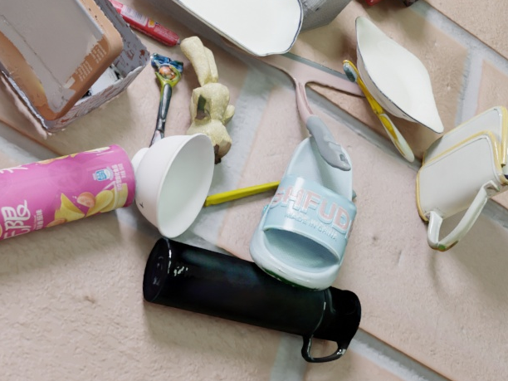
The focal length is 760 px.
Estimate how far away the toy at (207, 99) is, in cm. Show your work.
Opposite edges: (206, 47), (216, 162)
Physical span parallel to the image plane ≈ 14.0 cm
Apparent span = sqrt((216 - 206)^2 + (162 - 47)^2) = 115 px
Depth = focal length * physical span / apparent span = 760 * 14.0 / 115 = 92.5 cm
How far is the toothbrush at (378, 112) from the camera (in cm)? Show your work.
Opposite edges: (344, 60), (412, 162)
Physical span parallel to the image plane ≈ 16.5 cm
Apparent span = sqrt((412 - 344)^2 + (162 - 60)^2) = 123 px
Depth = focal length * physical span / apparent span = 760 * 16.5 / 123 = 102.0 cm
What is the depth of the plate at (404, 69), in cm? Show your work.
Opposite edges: (355, 27), (444, 131)
Physical span parallel to the image plane ≈ 19.3 cm
Apparent span = sqrt((444 - 355)^2 + (131 - 27)^2) = 137 px
Depth = focal length * physical span / apparent span = 760 * 19.3 / 137 = 107.1 cm
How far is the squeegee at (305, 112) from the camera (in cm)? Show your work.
Opposite edges: (273, 54), (349, 169)
Physical span parallel to the image plane ≈ 17.4 cm
Apparent span = sqrt((349 - 273)^2 + (169 - 54)^2) = 138 px
Depth = focal length * physical span / apparent span = 760 * 17.4 / 138 = 95.8 cm
